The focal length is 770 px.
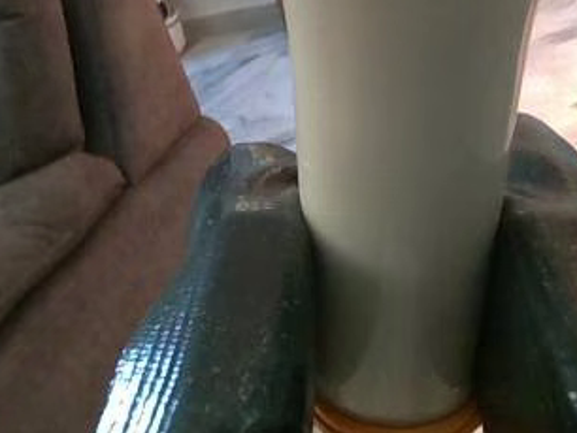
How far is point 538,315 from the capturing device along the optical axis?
6.7cm

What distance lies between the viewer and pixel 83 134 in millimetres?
961

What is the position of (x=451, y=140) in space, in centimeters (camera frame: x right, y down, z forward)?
(1.4, -0.7, 6.6)

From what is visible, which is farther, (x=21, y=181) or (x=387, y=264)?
(x=21, y=181)

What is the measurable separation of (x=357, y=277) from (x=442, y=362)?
0.01 meters

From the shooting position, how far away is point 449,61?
61 mm

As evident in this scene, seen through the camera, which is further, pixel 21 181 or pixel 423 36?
pixel 21 181

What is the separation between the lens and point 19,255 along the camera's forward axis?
842mm

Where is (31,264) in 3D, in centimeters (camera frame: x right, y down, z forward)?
(-27.5, 5.0, 84.8)

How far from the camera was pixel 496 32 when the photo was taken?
0.201 feet

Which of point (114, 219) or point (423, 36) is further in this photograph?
point (114, 219)

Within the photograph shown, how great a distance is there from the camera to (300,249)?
74 millimetres

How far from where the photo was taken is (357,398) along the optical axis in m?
0.09

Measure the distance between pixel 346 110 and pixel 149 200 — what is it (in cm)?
93.9

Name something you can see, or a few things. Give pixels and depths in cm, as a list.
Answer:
- brush handle (413, 61): 6.1 cm

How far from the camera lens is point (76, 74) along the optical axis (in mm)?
947
